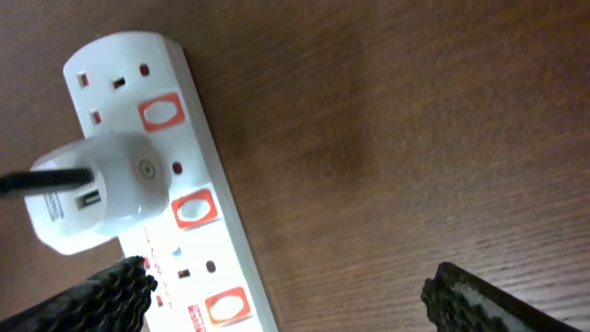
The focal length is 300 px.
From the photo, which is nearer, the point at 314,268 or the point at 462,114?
the point at 462,114

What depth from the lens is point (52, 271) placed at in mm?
219

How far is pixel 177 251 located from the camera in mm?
159

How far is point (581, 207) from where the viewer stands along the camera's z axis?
136mm

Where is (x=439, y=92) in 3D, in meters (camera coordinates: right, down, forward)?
(0.073, -0.036, 0.147)

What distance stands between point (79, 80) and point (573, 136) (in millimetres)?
253

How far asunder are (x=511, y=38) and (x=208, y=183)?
0.163 m

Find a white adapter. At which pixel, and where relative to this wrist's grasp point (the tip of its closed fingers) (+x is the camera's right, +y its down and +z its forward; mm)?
(96, 189), offset (-84, -24, 32)

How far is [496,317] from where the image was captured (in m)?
0.065

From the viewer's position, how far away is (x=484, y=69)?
5.57 inches

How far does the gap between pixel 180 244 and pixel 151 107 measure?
2.93 inches

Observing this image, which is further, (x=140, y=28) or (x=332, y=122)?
(x=140, y=28)

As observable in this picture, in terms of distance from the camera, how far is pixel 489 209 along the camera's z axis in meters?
0.145

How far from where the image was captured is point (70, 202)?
132 mm

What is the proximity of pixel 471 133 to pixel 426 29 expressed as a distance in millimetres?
55

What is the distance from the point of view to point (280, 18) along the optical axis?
0.539ft

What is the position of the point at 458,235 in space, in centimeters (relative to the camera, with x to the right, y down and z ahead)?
(8.3, 3.5, 14.9)

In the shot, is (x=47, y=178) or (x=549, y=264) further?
(x=549, y=264)
